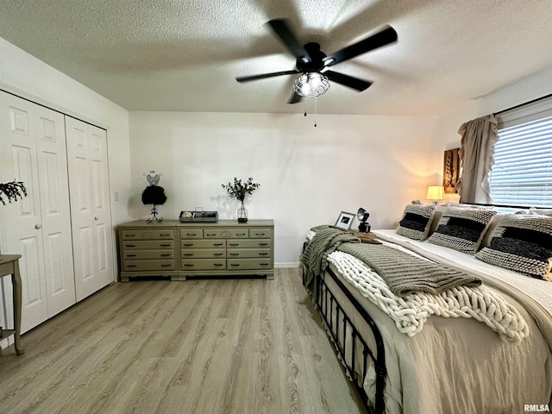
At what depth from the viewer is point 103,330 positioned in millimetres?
2043

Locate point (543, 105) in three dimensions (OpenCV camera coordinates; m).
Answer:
(2.67, -1.01, 2.23)

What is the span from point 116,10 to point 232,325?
2.62 m

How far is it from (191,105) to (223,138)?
2.06 feet

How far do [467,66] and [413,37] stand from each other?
0.88 meters

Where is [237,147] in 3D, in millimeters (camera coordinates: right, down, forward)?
(-606, -932, 3533)

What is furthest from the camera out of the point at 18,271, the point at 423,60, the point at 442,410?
the point at 423,60

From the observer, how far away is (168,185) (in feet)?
11.6

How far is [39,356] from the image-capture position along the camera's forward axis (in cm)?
172

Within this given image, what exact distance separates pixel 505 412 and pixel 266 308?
1.81 metres

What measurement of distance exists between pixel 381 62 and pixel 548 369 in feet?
7.81

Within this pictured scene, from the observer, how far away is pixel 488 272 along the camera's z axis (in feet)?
4.94

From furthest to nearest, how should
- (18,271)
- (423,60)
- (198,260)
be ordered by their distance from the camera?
1. (198,260)
2. (423,60)
3. (18,271)

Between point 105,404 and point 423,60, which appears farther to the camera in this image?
point 423,60

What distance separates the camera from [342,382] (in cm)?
149

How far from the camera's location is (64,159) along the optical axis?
2.34 meters

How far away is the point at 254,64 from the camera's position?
2.11 meters

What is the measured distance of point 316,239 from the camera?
2395 millimetres

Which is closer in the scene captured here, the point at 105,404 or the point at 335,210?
the point at 105,404

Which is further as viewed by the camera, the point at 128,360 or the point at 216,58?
the point at 216,58

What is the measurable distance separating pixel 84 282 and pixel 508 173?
16.7 ft

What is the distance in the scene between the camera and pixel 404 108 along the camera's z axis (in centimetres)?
325

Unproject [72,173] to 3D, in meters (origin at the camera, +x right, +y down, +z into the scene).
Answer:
(-2.22, -0.36, 2.44)
